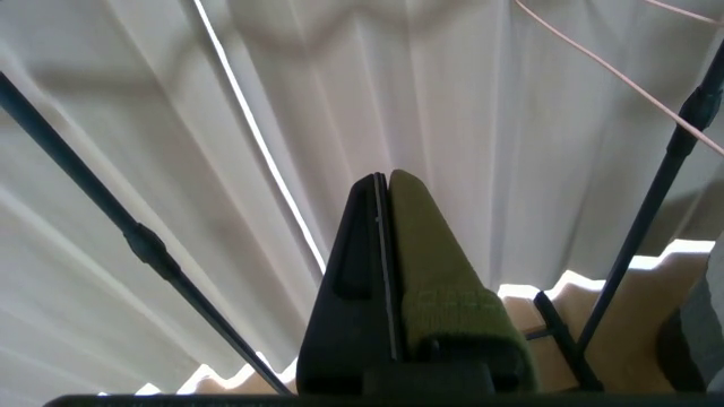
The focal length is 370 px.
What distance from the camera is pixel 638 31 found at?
592 millimetres

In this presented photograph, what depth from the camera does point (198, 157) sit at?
620mm

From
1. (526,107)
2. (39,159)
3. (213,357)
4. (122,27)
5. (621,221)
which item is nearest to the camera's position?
(122,27)

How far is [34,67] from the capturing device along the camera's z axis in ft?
1.43

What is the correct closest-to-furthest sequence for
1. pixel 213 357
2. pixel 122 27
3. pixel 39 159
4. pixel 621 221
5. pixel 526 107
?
1. pixel 122 27
2. pixel 39 159
3. pixel 526 107
4. pixel 621 221
5. pixel 213 357

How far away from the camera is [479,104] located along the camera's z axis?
60.2cm

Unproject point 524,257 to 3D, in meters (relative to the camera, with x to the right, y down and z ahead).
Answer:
(0.455, 0.150, 1.020)

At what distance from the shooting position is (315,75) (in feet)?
1.83

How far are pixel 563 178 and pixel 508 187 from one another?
0.414 feet

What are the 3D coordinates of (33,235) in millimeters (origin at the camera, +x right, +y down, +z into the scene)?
(-588, 60, 662)

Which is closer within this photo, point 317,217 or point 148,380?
point 317,217

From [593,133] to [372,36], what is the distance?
0.51 metres

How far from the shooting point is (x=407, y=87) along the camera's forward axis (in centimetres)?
60.0

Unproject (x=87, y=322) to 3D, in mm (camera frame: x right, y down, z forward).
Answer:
(-627, 277, 846)

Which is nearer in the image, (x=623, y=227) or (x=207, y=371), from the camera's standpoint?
(x=623, y=227)

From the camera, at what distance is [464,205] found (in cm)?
78.0

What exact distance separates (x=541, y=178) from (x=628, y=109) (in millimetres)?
201

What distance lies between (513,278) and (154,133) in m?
0.99

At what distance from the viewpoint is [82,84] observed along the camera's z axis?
0.47 meters

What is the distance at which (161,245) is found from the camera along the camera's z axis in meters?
0.45

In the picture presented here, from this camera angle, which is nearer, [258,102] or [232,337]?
[258,102]

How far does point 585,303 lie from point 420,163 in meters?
0.76

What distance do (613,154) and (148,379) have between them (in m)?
1.33
